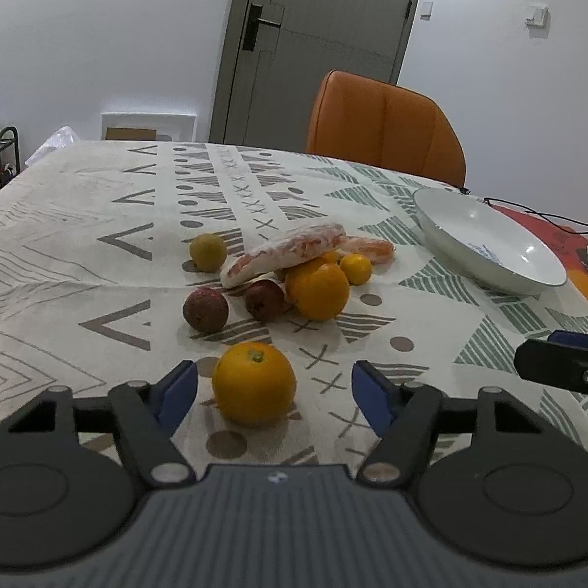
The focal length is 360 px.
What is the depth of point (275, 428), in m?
0.161
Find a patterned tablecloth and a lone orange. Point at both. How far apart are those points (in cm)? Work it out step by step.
Patterned tablecloth: at (38, 269), depth ≈ 21.3 cm
Lone orange: at (254, 382), depth ≈ 14.8 cm
Difference in the image plane ≈ 16.6 cm
Depth difference = 21.3 − 14.8 = 6.5 cm
Total distance = √(difference in the image plane² + depth difference²) = √(16.6² + 6.5²) = 17.8 cm
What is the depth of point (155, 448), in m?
0.067
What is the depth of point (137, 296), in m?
0.217
